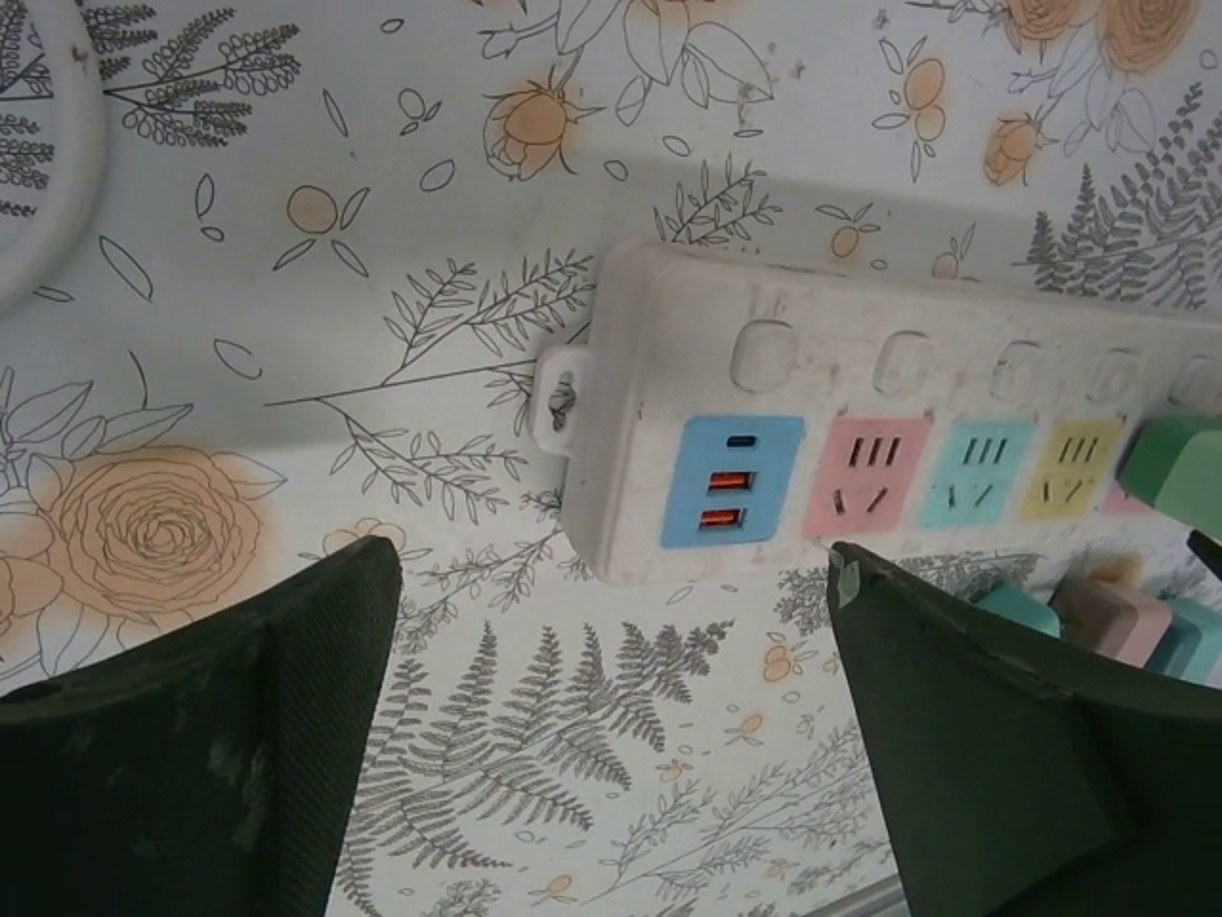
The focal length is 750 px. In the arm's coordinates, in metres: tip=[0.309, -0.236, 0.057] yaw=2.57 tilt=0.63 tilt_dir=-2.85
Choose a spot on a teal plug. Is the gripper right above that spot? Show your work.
Teal plug: at (1173, 467)
Spot straight below the gripper: (531, 466)
Offset right in the image ~ 0.186 m
Offset up in the image ~ -0.016 m
Image right, in the arm's axes = (cos(yaw), sin(yaw)) = (cos(2.57), sin(2.57)) = (-0.841, 0.541)
Image up, in the arm's axes = (-sin(yaw), cos(yaw)) = (-0.541, -0.841)
Move = offset right * image right + offset up * image up = 0.186 * (-0.841, 0.541) + (-0.016) * (-0.541, -0.841) = (-0.148, 0.114) m
Goal = tip + move = (0.309, -0.236) + (-0.148, 0.114) = (0.161, -0.122) m
Distance to move = sqrt((-0.148)**2 + 0.114**2) = 0.187 m
Lined up (within 0.02 m)? 0.187 >= 0.02, so no
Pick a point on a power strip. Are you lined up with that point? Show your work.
Power strip: at (766, 415)
Spot straight below the gripper: (531, 466)
Offset right in the image ~ 0.047 m
Offset up in the image ~ 0.016 m
Image right, in the arm's axes = (cos(yaw), sin(yaw)) = (cos(2.57), sin(2.57)) = (-0.841, 0.541)
Image up, in the arm's axes = (-sin(yaw), cos(yaw)) = (-0.541, -0.841)
Move = offset right * image right + offset up * image up = 0.047 * (-0.841, 0.541) + 0.016 * (-0.541, -0.841) = (-0.048, 0.012) m
Goal = tip + move = (0.309, -0.236) + (-0.048, 0.012) = (0.261, -0.224) m
Distance to move = sqrt((-0.048)**2 + 0.012**2) = 0.049 m
Lined up (within 0.02 m)? 0.049 >= 0.02, so no
